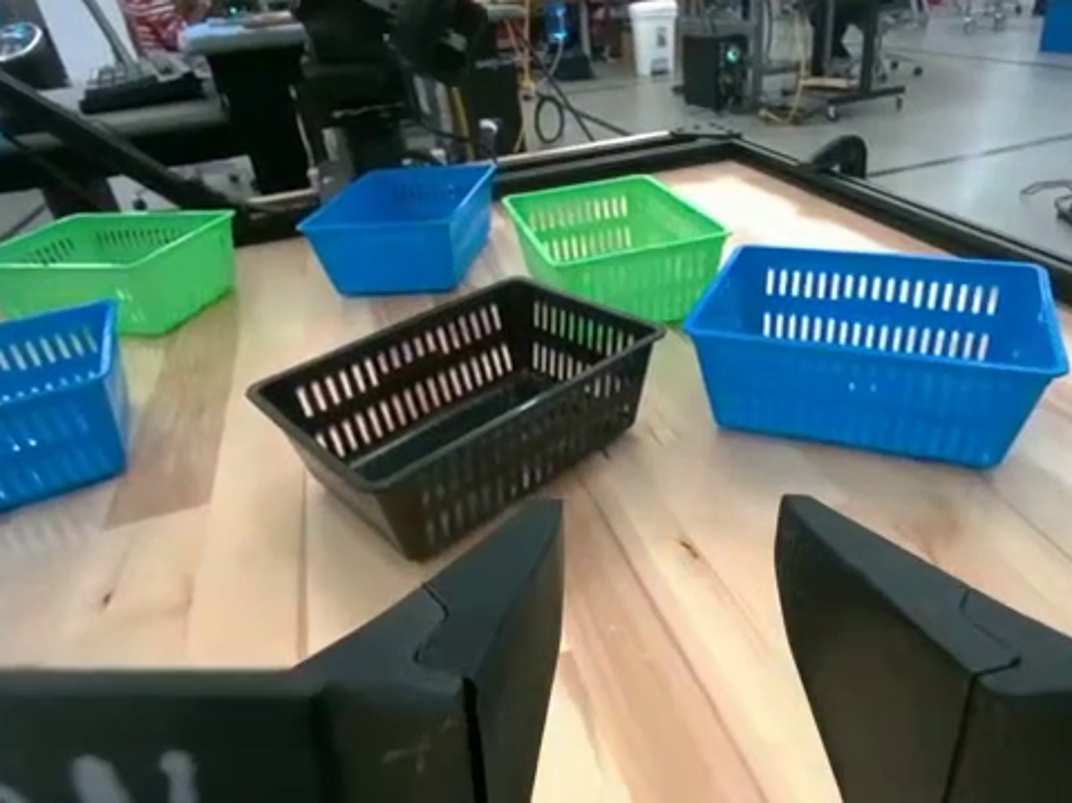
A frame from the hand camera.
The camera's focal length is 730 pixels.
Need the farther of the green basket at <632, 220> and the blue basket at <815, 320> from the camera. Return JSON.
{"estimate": "green basket"}
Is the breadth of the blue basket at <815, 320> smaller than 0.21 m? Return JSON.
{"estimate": true}
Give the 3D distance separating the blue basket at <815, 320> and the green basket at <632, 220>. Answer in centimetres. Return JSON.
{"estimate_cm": 20}
